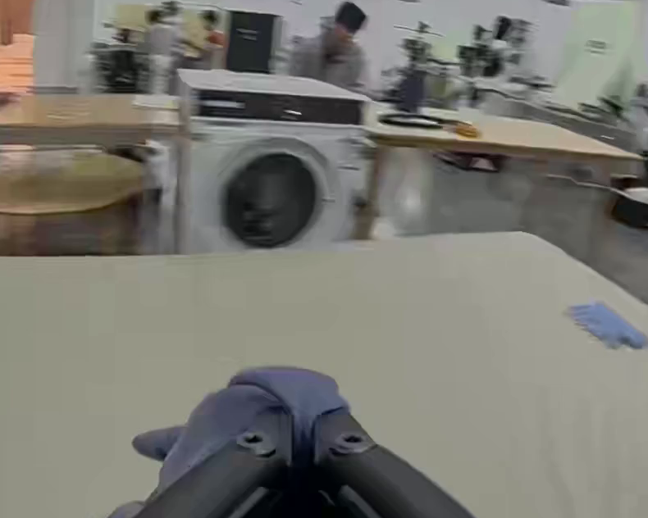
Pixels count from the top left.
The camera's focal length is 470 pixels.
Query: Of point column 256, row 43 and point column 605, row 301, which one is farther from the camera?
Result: Point column 256, row 43
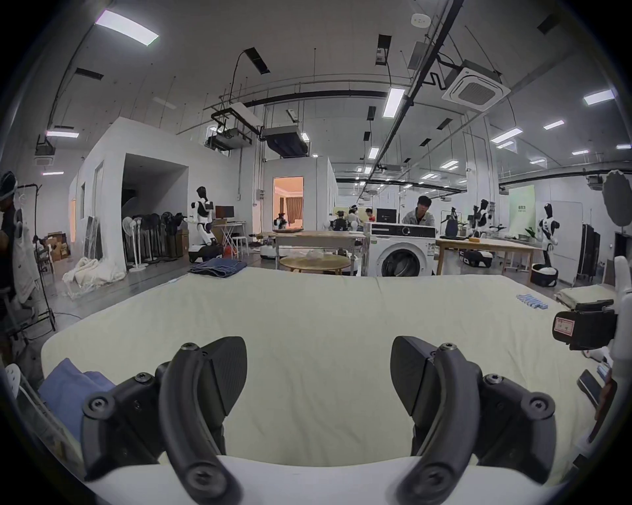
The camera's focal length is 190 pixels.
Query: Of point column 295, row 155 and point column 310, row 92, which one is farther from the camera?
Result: Point column 295, row 155
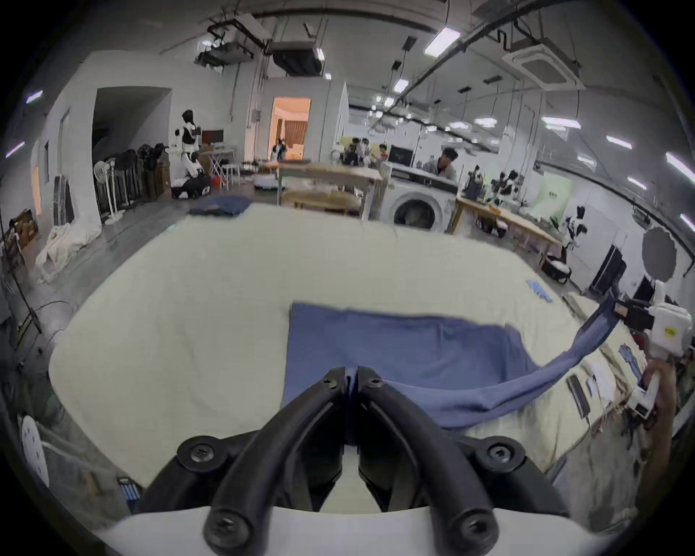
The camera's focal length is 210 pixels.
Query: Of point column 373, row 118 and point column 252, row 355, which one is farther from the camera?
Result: Point column 373, row 118
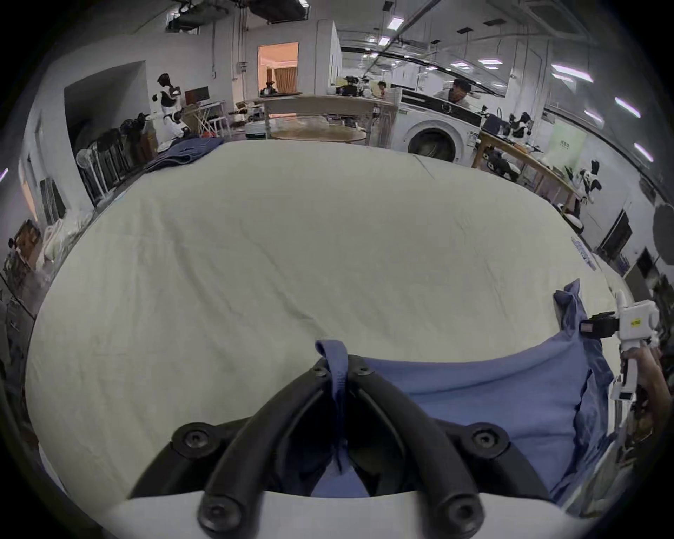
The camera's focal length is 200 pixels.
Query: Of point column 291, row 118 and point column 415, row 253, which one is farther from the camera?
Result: Point column 291, row 118
